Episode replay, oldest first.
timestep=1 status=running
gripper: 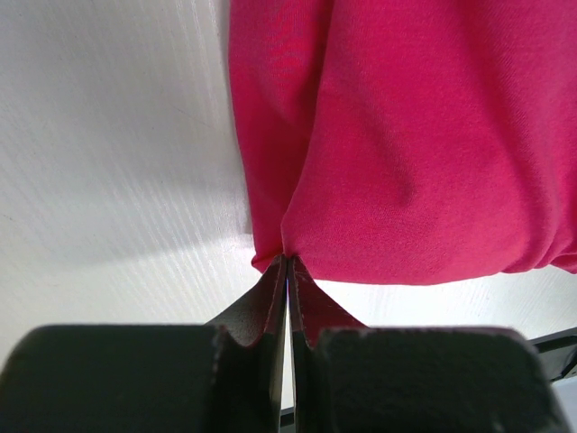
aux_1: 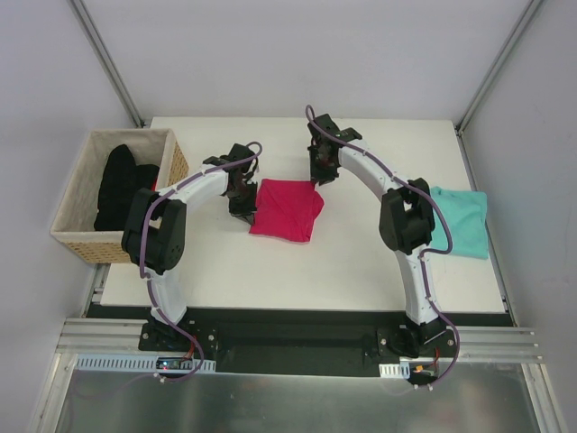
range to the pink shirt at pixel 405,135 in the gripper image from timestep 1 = 0.108 metres
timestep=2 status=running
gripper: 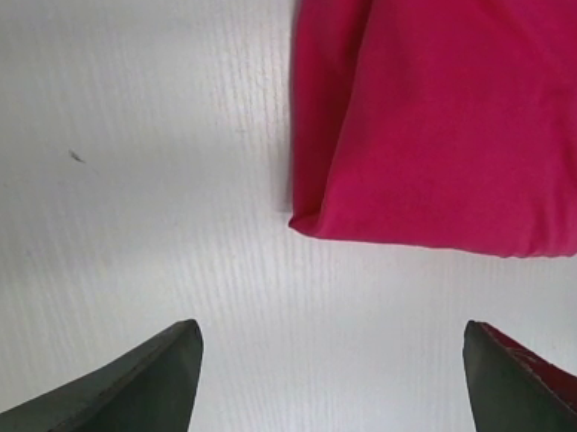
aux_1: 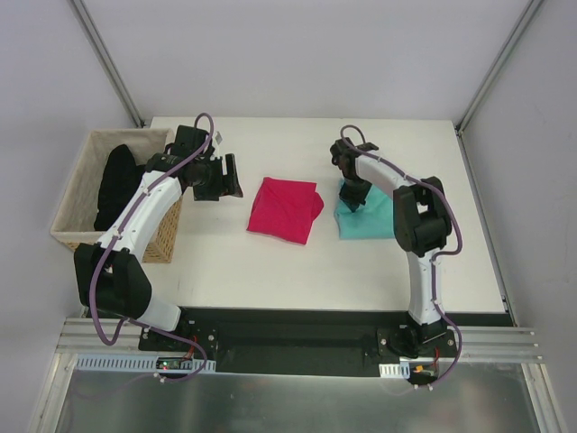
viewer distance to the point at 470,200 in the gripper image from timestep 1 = 0.125 metres
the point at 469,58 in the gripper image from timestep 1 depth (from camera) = 0.100 metres
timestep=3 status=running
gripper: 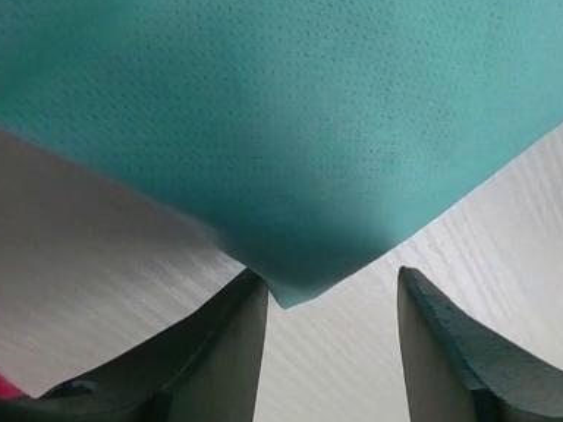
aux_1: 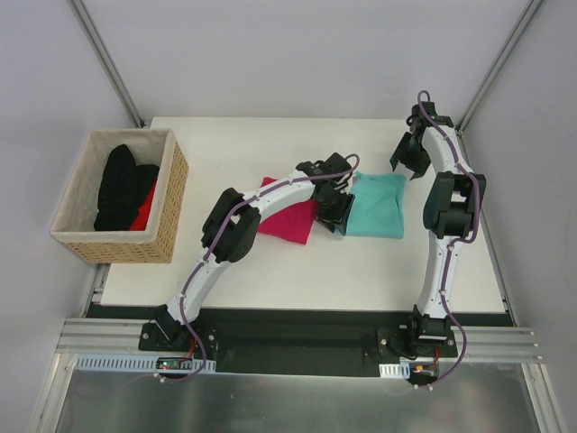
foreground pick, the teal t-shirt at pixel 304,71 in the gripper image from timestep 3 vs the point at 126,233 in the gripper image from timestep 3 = The teal t-shirt at pixel 304,71 in the gripper image from timestep 3
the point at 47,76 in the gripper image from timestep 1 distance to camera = 0.112 metres
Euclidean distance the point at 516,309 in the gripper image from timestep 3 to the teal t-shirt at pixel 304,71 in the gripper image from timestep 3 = 0.177 metres
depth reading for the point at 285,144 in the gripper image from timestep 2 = 0.293 metres
